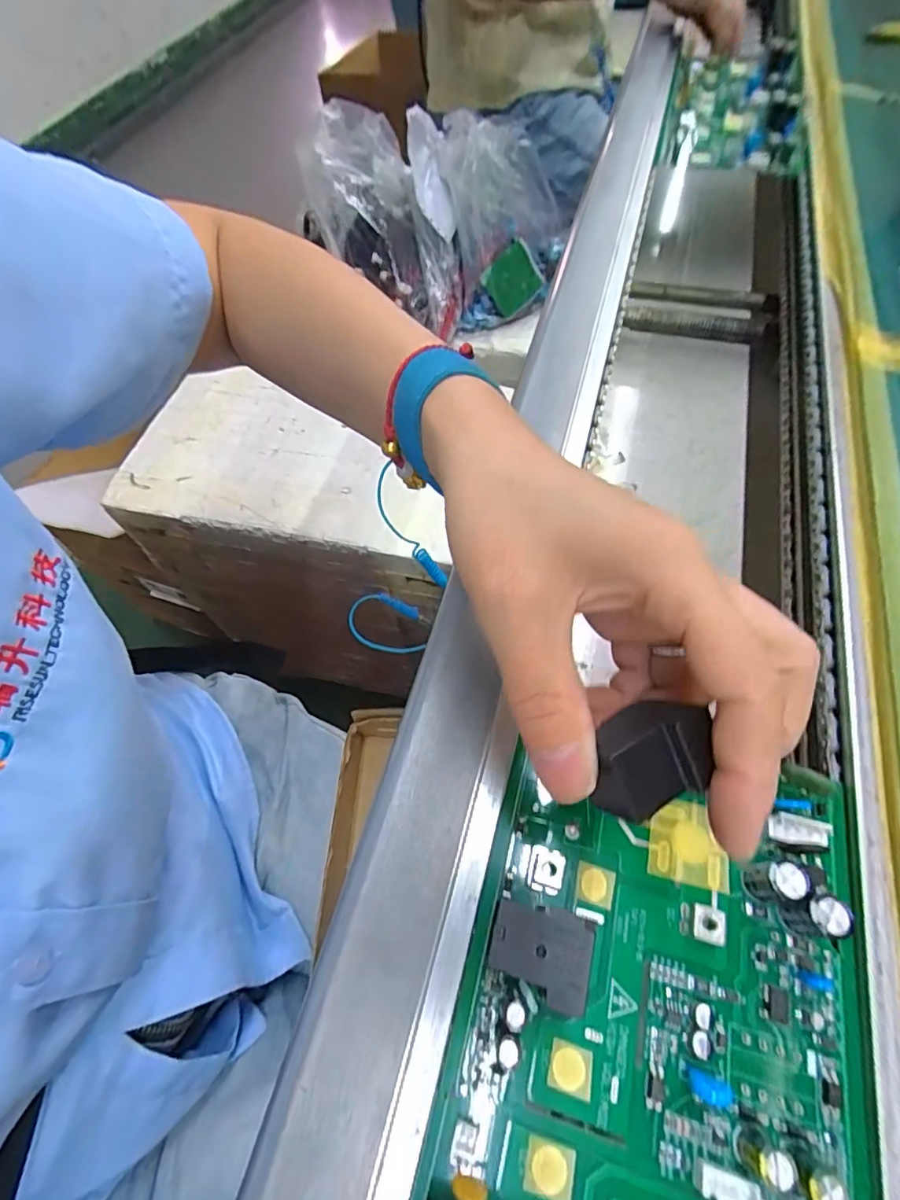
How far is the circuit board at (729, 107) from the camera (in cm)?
51.4
